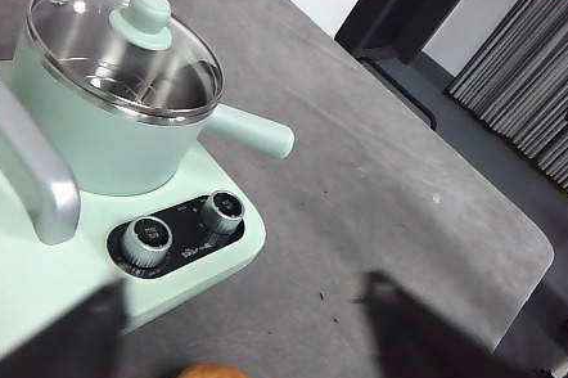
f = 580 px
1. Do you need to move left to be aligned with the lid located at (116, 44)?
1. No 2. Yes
2
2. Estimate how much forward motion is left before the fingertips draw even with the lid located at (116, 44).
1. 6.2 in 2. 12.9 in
2
